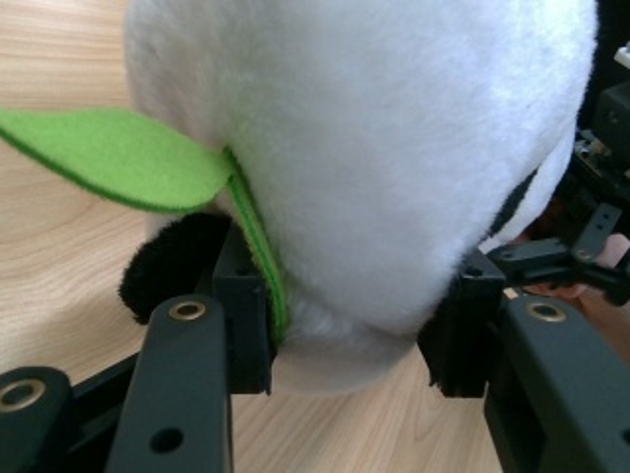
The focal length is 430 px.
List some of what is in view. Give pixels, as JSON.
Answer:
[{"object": "green felt leaf", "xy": [105, 152]}]

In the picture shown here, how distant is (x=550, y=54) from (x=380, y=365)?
0.236 feet

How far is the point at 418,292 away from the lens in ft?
0.282

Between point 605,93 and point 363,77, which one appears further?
point 605,93

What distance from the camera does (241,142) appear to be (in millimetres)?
78

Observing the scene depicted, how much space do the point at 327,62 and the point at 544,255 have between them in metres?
0.168

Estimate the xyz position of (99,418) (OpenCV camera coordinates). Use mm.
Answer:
(-33, 28, 63)

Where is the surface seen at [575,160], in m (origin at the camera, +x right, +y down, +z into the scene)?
(0.143, -0.042, 0.240)

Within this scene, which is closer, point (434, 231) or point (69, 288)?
point (434, 231)

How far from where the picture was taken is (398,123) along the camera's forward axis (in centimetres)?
6.8

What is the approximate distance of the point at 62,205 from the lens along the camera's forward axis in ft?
0.679

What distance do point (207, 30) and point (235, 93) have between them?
1.2cm

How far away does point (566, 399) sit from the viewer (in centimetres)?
5.5

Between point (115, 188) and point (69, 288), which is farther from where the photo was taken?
point (69, 288)

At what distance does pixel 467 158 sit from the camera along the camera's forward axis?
0.279 feet

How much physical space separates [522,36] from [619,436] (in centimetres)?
5.7

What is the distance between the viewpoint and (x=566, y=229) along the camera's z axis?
0.220 m

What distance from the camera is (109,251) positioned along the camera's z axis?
0.208 meters
